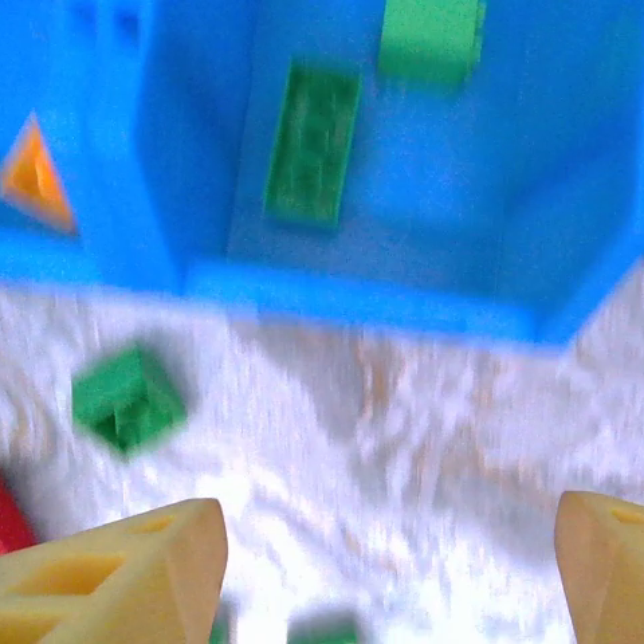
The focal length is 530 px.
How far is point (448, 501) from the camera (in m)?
0.244
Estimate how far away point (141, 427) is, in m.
0.220
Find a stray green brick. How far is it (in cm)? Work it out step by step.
Location: (129, 401)
Endpoints: (100, 362), (147, 441)
Size in the image = √((147 - 100)² + (441 - 362)²) = 92 px
Physical size ≈ 3.9 cm
Distance from the camera = focal length × physical size / size in the image = 530 × 3.9 / 92 = 22.5 cm
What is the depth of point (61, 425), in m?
0.230
